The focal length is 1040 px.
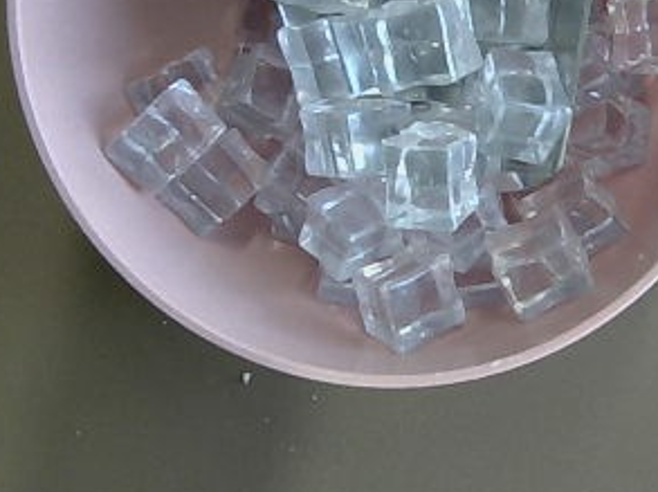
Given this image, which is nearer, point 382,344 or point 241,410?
point 382,344

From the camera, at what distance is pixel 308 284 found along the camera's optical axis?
32.4 centimetres

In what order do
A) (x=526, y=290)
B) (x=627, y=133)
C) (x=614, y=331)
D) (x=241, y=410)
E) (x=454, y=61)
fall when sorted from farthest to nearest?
(x=241, y=410)
(x=614, y=331)
(x=627, y=133)
(x=526, y=290)
(x=454, y=61)

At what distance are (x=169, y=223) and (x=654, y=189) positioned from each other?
5.57 inches

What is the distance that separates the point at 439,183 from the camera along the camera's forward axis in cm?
27.4

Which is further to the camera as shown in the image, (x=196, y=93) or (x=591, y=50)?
(x=196, y=93)

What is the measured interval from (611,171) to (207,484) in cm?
18.3

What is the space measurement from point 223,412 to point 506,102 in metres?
0.172

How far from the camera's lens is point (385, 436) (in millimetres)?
372

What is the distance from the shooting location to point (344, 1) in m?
0.275

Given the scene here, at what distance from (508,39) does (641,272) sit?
7.1 cm

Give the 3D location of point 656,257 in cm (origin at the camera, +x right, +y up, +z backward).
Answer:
(8.5, -0.3, -26.2)

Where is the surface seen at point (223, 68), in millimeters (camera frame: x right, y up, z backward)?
(-34, 58, -345)

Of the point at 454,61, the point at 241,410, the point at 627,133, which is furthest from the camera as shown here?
the point at 241,410

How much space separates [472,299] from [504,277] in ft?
0.041

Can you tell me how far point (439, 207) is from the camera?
27.4 centimetres

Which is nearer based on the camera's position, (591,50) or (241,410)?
(591,50)

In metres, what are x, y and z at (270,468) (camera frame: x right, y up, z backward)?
(-0.020, -0.079, -0.380)

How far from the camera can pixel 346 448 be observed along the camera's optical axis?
0.375 meters

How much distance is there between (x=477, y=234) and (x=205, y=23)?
0.397 ft

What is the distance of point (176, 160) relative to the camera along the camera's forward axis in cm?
30.8

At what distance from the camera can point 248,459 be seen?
381mm

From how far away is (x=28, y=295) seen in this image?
38.8 cm
